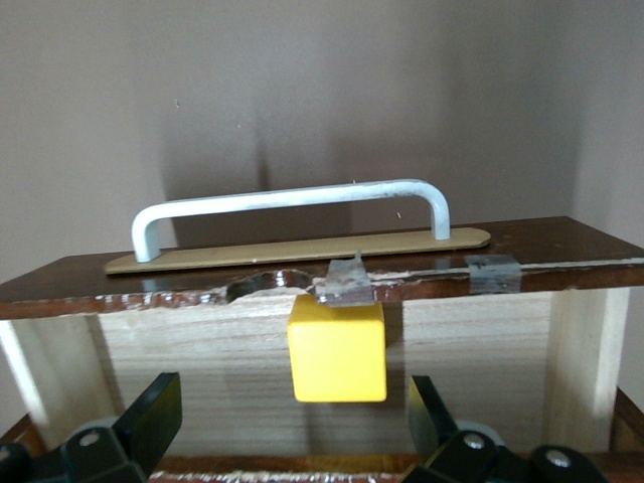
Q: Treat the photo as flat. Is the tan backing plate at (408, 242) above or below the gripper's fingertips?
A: Above
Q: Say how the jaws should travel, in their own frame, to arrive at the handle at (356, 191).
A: Right: 27 millimetres, up: 81 millimetres, forward: 37 millimetres
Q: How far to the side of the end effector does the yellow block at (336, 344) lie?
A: Right: 17 millimetres
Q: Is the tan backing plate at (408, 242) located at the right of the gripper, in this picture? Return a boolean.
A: True
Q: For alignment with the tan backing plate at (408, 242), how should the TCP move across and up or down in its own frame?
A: Right: 53 millimetres, up: 56 millimetres
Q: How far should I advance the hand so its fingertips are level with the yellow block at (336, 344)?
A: Roughly 36 millimetres
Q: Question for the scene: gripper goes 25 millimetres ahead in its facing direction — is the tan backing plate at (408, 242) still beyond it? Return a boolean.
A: True
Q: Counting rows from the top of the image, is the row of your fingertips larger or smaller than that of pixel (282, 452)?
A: Smaller
